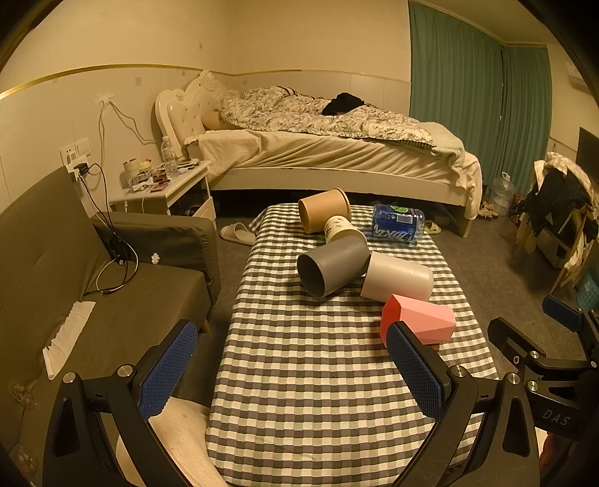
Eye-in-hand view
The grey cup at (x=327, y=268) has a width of 66 millimeters.
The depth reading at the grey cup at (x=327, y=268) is 313 millimeters.
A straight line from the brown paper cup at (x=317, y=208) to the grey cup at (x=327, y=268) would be 169 millimeters long.
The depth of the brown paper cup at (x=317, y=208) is 443 millimeters.
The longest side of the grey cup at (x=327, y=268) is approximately 116 millimeters.
